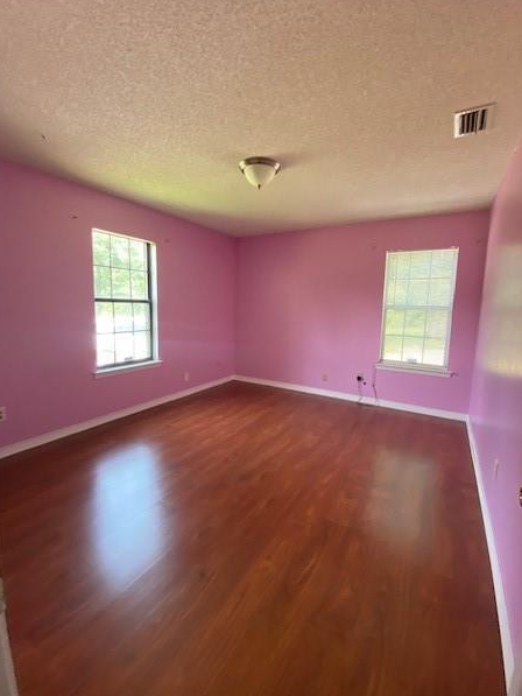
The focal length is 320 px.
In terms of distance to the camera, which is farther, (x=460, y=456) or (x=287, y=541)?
(x=460, y=456)

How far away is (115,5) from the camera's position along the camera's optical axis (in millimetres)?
1207

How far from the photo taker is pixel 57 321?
3.10 m

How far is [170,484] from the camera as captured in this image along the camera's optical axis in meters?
2.49

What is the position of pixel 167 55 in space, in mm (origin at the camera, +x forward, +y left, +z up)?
(1440, 427, 1335)

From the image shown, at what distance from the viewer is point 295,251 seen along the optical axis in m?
4.91

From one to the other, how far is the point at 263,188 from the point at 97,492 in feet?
9.77

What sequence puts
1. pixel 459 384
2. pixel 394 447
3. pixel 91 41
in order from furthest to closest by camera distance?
1. pixel 459 384
2. pixel 394 447
3. pixel 91 41

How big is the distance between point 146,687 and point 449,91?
2938mm

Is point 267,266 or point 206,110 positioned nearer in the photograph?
point 206,110

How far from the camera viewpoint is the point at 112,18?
1.26 meters

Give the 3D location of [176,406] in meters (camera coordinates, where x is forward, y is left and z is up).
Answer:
(4.32, 1.12, -0.77)

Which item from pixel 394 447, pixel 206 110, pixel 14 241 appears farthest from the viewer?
pixel 394 447

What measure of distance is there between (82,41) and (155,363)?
10.6 feet

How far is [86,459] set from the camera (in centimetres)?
283

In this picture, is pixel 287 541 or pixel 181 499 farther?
pixel 181 499

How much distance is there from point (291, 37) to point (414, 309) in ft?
11.3

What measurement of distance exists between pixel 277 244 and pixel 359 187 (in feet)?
7.06

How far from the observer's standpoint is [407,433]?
3552 millimetres

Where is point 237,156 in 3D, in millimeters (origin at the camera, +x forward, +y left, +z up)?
(2449, 182, 1476)

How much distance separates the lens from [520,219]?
1.89 meters

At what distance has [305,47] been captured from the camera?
4.50 ft

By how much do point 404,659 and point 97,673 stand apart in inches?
46.7
